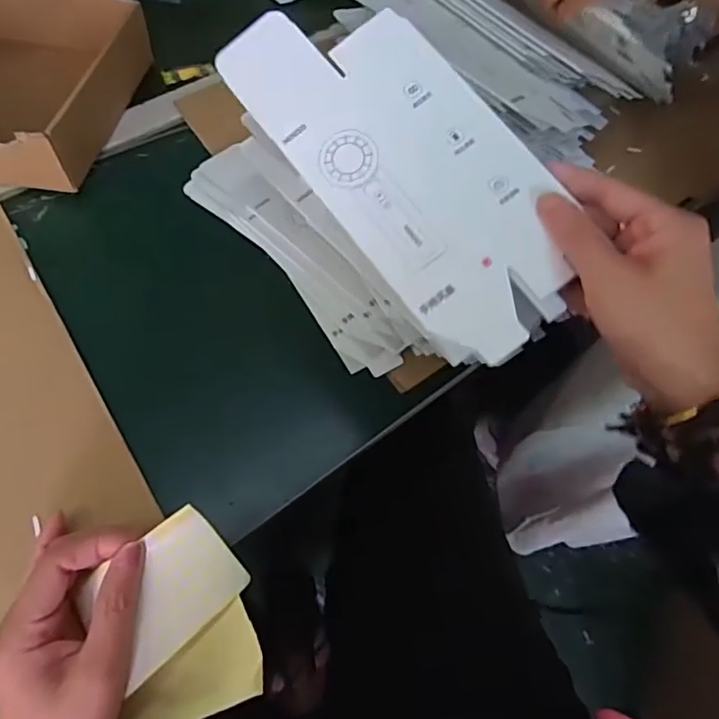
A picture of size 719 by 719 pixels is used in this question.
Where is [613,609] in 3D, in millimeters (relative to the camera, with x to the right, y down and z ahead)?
(446, 435, 1078)

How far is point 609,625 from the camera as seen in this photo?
1.075 metres

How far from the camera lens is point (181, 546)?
1.133ft

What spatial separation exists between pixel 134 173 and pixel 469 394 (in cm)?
82.7

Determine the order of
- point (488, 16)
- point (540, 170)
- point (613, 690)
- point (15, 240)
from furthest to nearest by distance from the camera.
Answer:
1. point (613, 690)
2. point (488, 16)
3. point (15, 240)
4. point (540, 170)

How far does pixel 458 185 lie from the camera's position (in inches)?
13.50

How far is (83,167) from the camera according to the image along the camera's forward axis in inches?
19.71

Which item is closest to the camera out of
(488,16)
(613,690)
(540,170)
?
(540,170)

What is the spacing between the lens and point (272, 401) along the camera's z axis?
592 mm

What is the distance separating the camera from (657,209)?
29.7 centimetres

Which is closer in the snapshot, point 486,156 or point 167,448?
point 486,156

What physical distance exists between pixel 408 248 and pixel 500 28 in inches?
14.14

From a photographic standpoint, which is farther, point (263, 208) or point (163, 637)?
point (263, 208)

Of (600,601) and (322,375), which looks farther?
(600,601)

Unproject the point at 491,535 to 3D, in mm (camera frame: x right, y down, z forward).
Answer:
(141, 188, 645)

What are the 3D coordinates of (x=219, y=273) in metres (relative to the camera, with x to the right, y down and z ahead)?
(-0.149, -0.094, 0.563)

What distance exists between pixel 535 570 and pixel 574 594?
7.4cm

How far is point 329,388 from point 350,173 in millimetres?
305

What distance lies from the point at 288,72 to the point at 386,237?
135 millimetres

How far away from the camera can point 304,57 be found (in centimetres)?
35.1

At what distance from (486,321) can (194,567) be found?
0.764 feet

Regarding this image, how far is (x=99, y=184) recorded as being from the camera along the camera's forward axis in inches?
20.42

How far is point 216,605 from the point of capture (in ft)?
1.138
